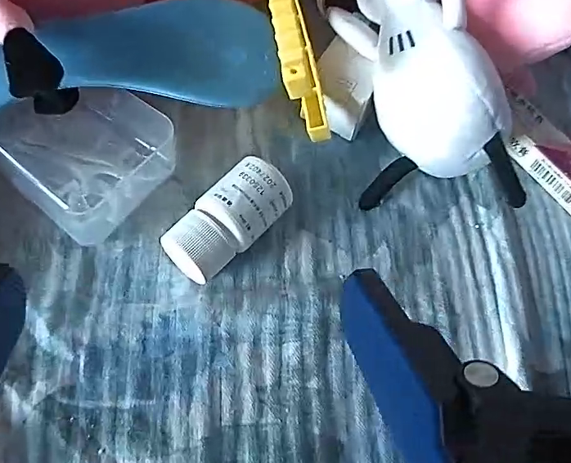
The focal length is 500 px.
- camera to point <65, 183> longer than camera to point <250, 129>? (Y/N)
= N
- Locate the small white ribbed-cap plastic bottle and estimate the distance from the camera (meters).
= <229, 217>, 0.186m
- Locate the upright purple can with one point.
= Can't see any upright purple can
